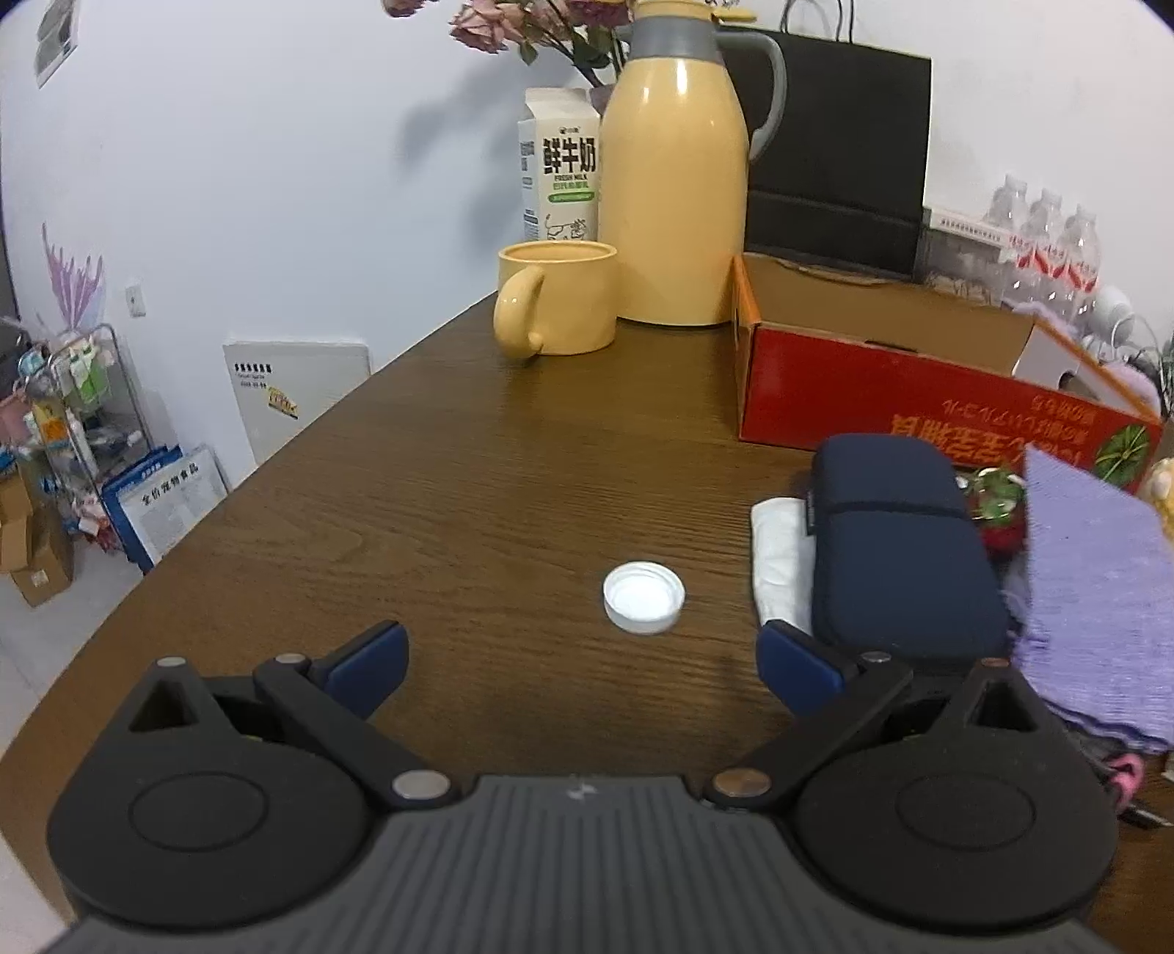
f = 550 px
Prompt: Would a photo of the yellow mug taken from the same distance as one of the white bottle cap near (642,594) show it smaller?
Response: No.

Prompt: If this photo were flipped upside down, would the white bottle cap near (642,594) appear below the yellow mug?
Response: No.

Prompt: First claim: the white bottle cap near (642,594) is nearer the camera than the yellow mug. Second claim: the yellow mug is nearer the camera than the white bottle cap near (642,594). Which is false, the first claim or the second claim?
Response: The second claim.

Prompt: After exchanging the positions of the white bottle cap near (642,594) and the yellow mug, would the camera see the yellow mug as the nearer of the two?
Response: Yes.

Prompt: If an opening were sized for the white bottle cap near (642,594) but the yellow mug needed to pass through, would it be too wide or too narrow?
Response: Too narrow.

